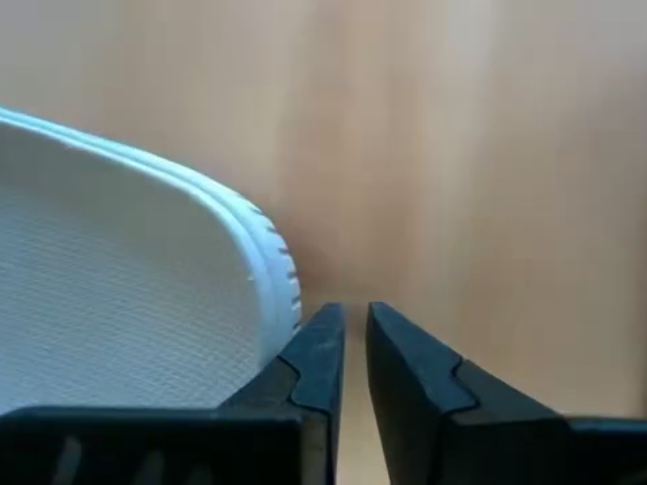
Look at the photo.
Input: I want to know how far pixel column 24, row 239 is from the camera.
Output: About 11 cm
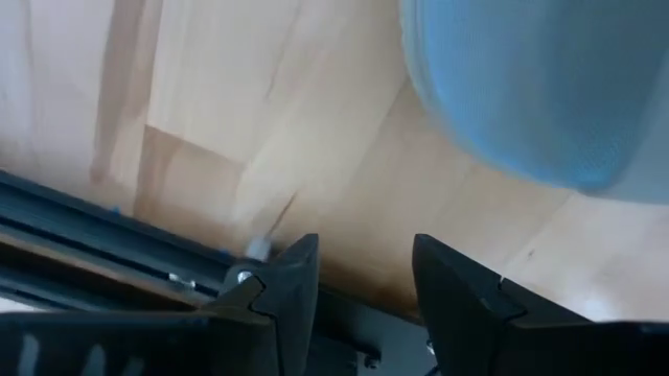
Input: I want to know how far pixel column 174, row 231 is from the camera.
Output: About 18 cm
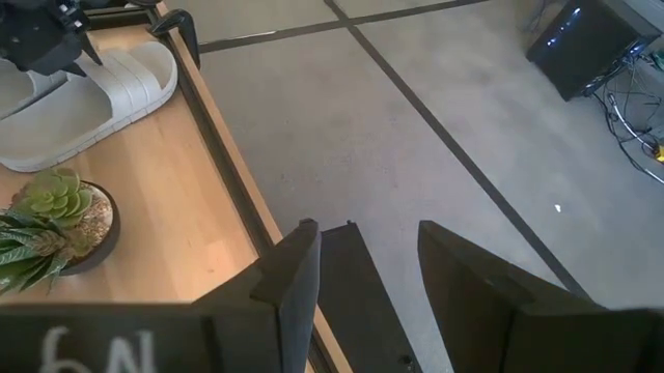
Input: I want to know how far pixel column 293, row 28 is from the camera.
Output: About 209 cm
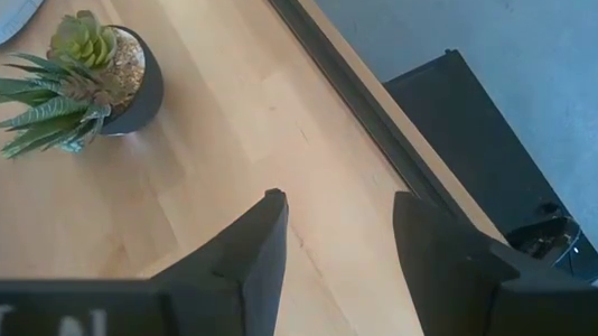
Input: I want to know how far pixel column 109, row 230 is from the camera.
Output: About 35 cm
